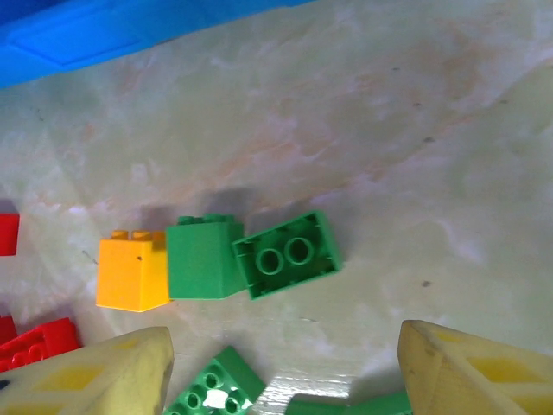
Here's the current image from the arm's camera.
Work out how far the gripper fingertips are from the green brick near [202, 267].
3.4 in.
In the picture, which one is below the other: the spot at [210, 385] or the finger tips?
The spot at [210, 385].
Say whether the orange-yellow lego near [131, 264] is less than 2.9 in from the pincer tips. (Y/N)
N.
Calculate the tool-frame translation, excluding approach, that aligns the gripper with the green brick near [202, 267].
1.6 in left, then 1.0 in down.
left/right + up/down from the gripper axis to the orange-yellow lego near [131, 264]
3.2 in left, then 1.3 in down.
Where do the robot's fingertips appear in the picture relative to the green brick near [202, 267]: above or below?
Below.
